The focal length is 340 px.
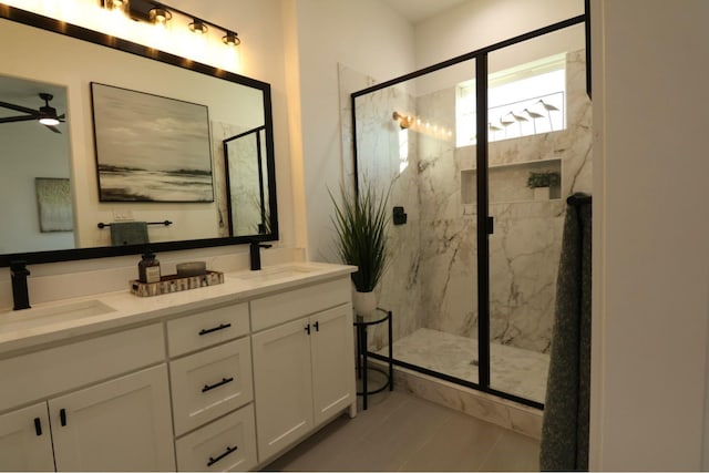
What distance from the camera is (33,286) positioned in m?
1.33

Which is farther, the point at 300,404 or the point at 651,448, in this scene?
the point at 300,404

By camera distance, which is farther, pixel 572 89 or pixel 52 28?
pixel 572 89

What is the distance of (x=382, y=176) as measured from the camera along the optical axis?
277 centimetres

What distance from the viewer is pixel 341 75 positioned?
96.0 inches

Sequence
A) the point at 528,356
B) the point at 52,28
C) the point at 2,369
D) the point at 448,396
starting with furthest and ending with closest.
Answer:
the point at 528,356 → the point at 448,396 → the point at 52,28 → the point at 2,369

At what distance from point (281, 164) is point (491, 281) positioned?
6.19ft

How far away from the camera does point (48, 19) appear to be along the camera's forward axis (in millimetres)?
1357

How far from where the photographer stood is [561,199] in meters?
2.48

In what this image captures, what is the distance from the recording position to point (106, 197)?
1.52m

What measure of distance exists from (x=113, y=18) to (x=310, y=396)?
2.02m

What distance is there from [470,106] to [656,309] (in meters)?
2.74

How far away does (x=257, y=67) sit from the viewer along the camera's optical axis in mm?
2082

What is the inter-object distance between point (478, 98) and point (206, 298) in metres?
1.78

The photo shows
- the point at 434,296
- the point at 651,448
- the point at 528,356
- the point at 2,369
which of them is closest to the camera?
the point at 651,448

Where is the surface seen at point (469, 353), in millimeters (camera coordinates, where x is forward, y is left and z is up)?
(2633, -898, -920)

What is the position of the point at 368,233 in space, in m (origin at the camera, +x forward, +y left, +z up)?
(2.20, -0.09, 0.02)

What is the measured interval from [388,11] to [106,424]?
3299 mm

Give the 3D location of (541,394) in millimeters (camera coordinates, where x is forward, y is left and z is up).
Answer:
(1938, -1076, -913)

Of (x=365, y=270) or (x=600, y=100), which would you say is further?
(x=365, y=270)

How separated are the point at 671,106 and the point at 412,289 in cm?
281

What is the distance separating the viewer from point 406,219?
2982mm

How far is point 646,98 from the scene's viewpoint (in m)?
0.38
